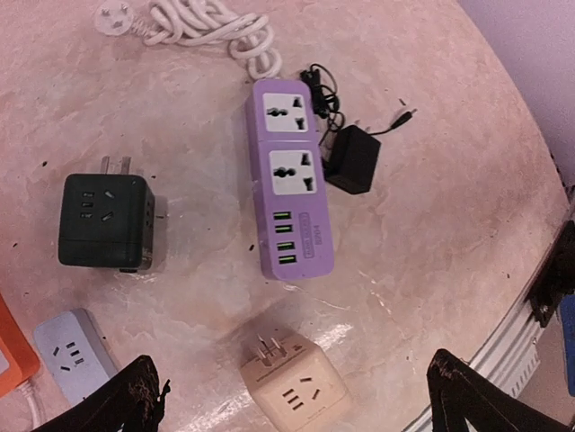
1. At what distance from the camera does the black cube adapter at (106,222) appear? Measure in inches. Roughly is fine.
7 in.
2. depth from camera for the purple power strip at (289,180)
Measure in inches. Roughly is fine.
9 in.
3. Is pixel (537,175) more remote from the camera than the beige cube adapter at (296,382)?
Yes.
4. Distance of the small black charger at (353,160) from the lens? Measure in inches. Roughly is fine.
10 in.
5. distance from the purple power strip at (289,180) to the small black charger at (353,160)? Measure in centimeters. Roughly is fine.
6 cm.
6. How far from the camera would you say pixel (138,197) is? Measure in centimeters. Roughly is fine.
18 cm.
